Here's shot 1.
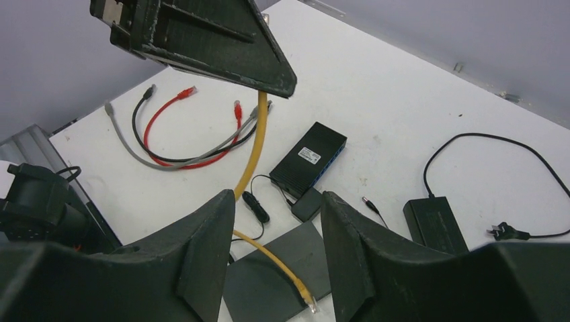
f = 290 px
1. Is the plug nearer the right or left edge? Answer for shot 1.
right
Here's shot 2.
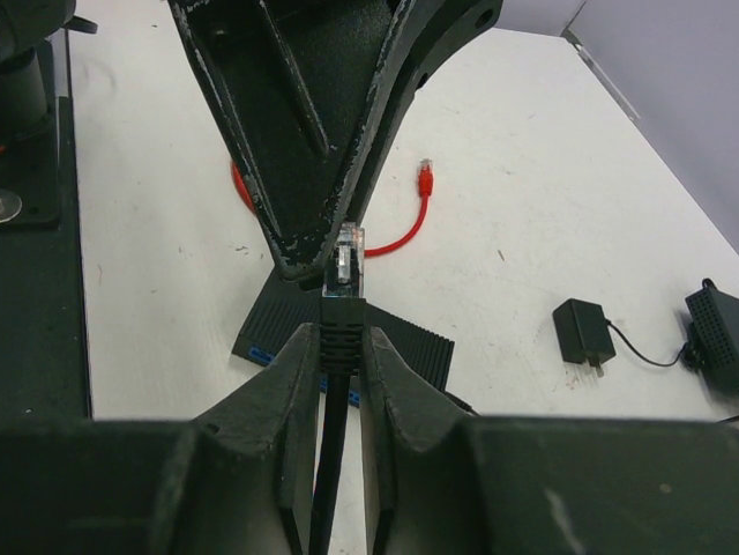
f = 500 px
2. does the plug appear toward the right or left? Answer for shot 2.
right
